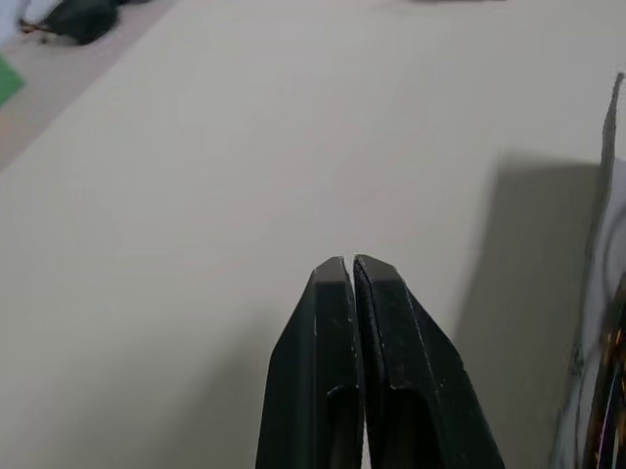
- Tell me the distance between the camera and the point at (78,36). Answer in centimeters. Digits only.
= 36.9
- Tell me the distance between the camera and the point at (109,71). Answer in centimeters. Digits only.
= 33.1
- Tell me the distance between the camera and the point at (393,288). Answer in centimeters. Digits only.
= 7.5
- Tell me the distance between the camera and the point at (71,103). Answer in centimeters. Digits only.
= 31.8
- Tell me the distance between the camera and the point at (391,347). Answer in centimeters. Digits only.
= 6.3
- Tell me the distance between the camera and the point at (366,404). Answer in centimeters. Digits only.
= 6.7
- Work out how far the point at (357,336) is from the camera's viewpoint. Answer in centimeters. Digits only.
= 6.6
